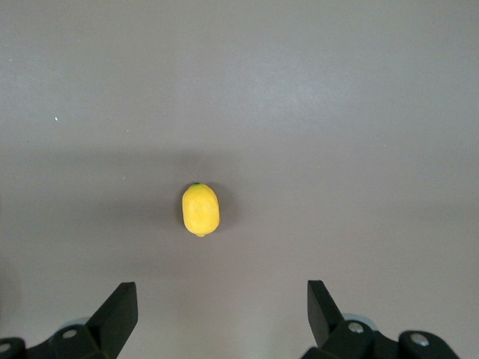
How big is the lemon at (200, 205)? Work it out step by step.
Physical size: about 8.9 cm
Edges: (198, 183), (203, 236)
Apparent size = sqrt((203 - 198)^2 + (236 - 183)^2) = 53 px
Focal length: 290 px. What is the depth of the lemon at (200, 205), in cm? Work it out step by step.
Distance from the camera = focal length * physical size / apparent size = 290 * 8.9 / 53 = 48.7 cm
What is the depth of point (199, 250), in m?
0.539
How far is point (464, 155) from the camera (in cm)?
51.1
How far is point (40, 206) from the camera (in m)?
0.513
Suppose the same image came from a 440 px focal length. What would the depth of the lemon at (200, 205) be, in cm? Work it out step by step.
Distance from the camera = focal length * physical size / apparent size = 440 * 8.9 / 53 = 73.9 cm
